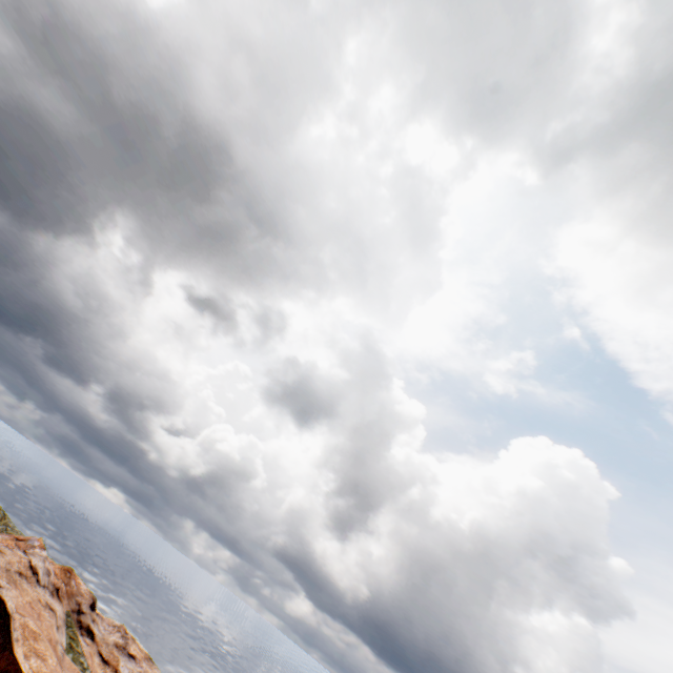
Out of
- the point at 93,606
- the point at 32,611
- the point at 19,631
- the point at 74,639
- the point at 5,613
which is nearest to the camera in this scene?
the point at 5,613

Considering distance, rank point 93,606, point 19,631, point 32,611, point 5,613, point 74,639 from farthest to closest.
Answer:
point 93,606 > point 74,639 > point 32,611 > point 19,631 > point 5,613

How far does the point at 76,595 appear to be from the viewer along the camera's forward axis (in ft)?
117

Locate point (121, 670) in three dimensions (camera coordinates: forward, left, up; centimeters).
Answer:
(3634, 2323, -3606)

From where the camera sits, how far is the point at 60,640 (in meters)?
30.5

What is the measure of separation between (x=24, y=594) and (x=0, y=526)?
1264 cm

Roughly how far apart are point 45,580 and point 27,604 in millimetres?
4950

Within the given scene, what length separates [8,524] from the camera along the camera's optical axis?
37031 mm

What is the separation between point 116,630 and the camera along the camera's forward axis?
128ft

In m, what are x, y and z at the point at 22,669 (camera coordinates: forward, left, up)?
(20.75, 19.36, -20.52)

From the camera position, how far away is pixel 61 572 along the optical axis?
35.5 meters

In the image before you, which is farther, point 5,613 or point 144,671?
point 144,671

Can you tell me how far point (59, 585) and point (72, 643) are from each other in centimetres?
531

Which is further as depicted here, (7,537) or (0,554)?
(7,537)

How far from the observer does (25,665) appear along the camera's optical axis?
21266 millimetres

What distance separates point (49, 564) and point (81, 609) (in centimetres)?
704

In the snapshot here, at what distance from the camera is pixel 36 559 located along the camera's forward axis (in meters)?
31.3

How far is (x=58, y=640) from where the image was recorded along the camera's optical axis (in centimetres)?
2969

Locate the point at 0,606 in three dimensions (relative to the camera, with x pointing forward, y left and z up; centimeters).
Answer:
(2173, 2170, -1742)

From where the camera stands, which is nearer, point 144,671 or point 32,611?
point 32,611

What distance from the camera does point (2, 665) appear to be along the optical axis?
2039 cm

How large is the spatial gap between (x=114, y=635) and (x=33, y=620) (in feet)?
54.3

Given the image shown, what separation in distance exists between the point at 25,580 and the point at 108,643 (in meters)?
14.8
